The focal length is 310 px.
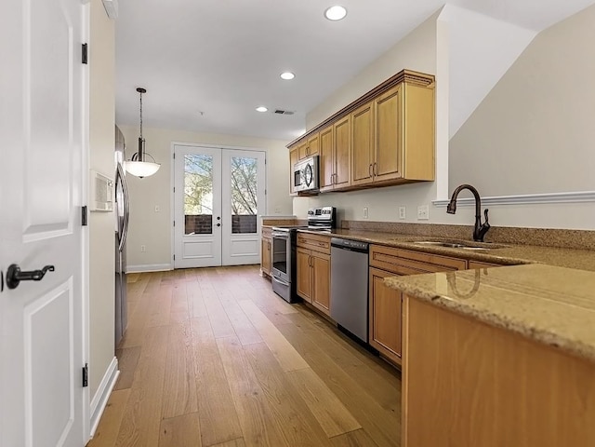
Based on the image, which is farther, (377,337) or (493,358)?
(377,337)

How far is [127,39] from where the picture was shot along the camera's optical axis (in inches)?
115

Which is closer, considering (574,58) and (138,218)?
(574,58)

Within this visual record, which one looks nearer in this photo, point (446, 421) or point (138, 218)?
point (446, 421)

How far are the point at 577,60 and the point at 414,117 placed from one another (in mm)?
1385

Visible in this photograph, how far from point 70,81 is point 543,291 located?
1761mm

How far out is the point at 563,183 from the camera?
2635 millimetres

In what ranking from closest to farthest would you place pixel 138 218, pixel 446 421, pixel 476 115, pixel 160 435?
1. pixel 446 421
2. pixel 160 435
3. pixel 476 115
4. pixel 138 218

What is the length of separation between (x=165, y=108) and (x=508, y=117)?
449cm

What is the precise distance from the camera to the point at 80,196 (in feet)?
4.70

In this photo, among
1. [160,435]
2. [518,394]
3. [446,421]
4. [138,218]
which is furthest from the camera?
[138,218]

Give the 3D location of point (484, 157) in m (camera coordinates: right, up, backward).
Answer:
(1.89, 0.66, -3.17)

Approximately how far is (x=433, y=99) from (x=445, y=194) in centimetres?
80

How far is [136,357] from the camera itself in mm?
2346

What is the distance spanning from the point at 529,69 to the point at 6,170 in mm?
3737

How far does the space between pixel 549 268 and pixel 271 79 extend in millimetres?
3587

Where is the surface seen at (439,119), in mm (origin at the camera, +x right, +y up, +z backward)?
(1182, 865, -2613)

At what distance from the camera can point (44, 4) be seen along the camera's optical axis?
105 cm

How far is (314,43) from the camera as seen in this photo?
119 inches

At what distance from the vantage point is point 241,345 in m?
2.56

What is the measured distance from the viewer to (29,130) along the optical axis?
95cm

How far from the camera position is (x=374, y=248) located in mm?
2342

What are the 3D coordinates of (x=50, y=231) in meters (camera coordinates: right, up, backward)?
(-0.89, -0.03, -1.12)
